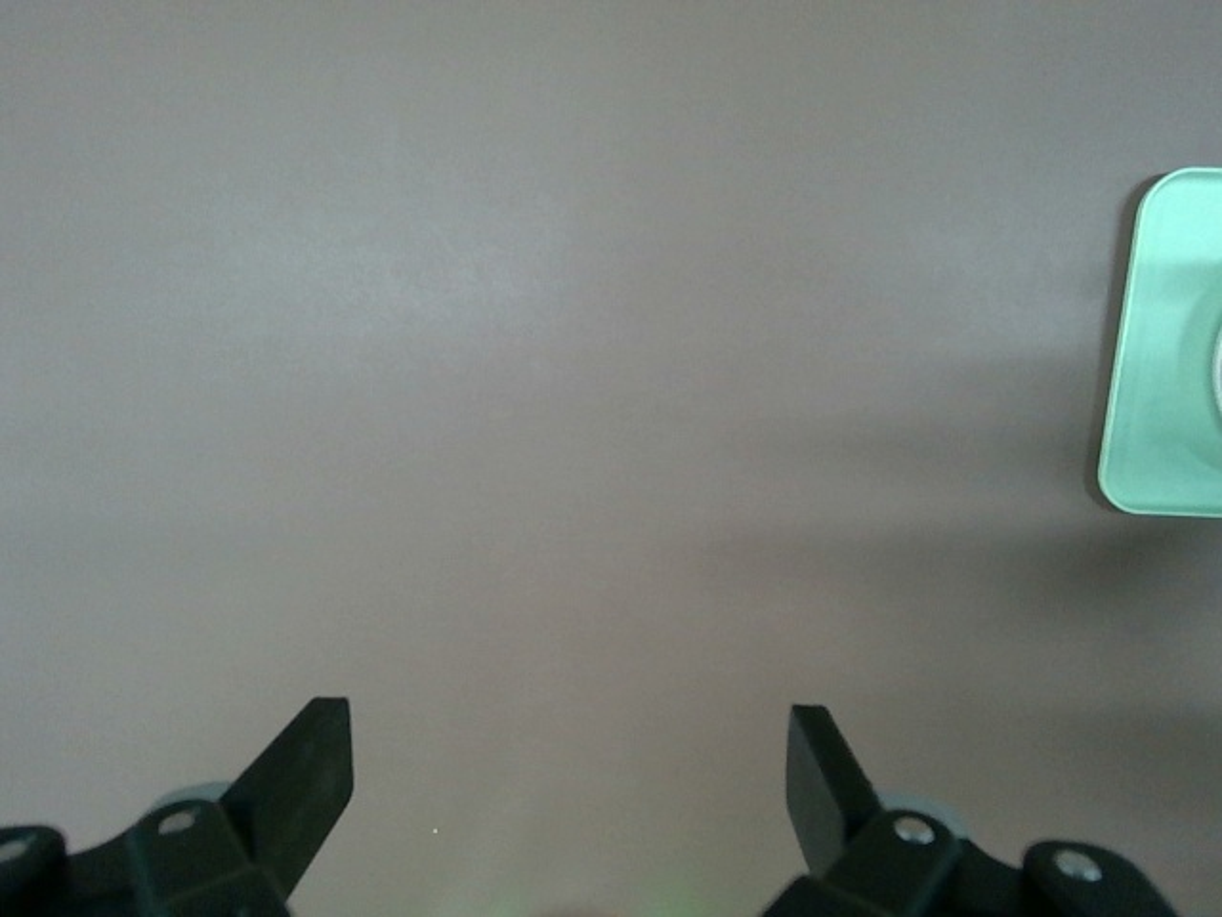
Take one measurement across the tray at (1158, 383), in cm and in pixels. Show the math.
True size ≈ 26.3 cm
Edge pixels: (1158, 178), (1158, 514)
Size in pixels = 514 − 178 = 336 px
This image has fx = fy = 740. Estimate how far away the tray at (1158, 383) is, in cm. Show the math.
Distance = focal length × true size ÷ size in pixels = 740 × 26.3 ÷ 336 = 57.9 cm
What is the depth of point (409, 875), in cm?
67.2
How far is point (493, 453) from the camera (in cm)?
61.1
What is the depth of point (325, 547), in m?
0.627
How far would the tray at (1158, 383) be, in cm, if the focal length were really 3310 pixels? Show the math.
Distance = focal length × true size ÷ size in pixels = 3310 × 26.3 ÷ 336 = 259.1 cm
